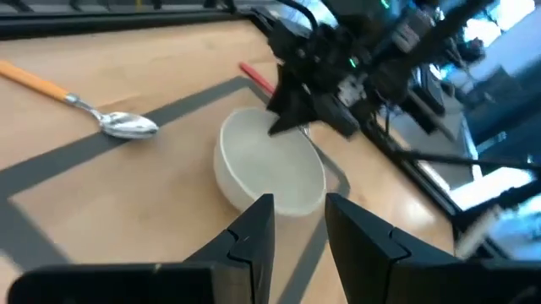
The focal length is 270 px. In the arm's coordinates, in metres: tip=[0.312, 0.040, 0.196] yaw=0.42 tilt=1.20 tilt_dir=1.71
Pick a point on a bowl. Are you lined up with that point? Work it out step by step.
Bowl: pixel (270, 165)
Spot straight below the gripper: below the image
Gap right in the image: about 0.097 m
Gap up in the image: about 0.186 m
Image right, in the arm's axes = (cos(yaw), sin(yaw)) = (cos(0.42), sin(0.42)) = (0.913, 0.408)
Image up, in the arm's axes = (-sin(yaw), cos(yaw)) = (-0.408, 0.913)
Move = gap right * image right + gap up * image up = 0.097 * (0.913, 0.408) + 0.186 * (-0.408, 0.913) = (0.013, 0.209) m
Target = tip + move = (0.312, 0.040) + (0.013, 0.209) = (0.325, 0.249) m
Length of the move = sqrt(0.013^2 + 0.209^2) = 0.209 m
Lined up (within 0.02 m)? 0.209 >= 0.02, so no
